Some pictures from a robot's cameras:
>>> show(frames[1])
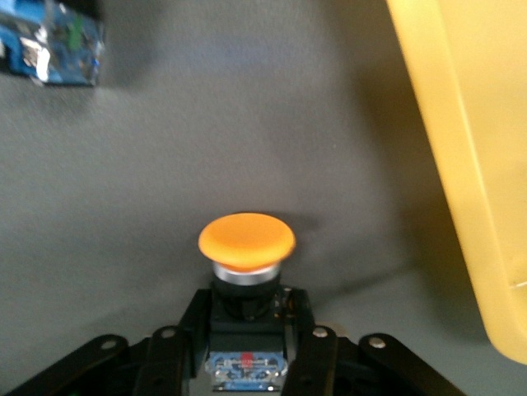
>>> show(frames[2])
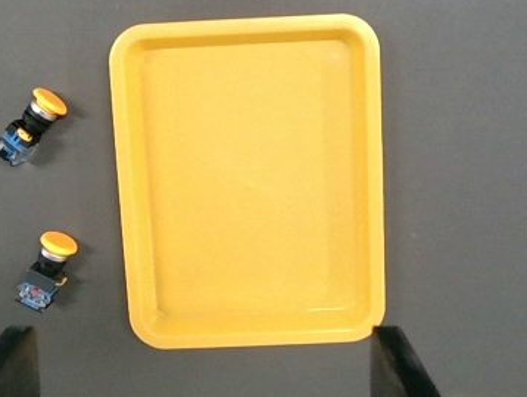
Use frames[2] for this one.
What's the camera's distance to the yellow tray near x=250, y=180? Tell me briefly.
It's roughly 60.1 centimetres from the lens.
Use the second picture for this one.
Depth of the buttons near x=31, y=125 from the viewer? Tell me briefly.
I'd estimate 55.5 centimetres.
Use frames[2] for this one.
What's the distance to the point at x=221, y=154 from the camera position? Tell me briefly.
The camera is 59.4 centimetres from the point at x=221, y=154.
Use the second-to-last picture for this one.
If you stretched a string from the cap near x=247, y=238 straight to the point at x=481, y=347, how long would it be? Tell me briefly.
Just about 15.9 centimetres.
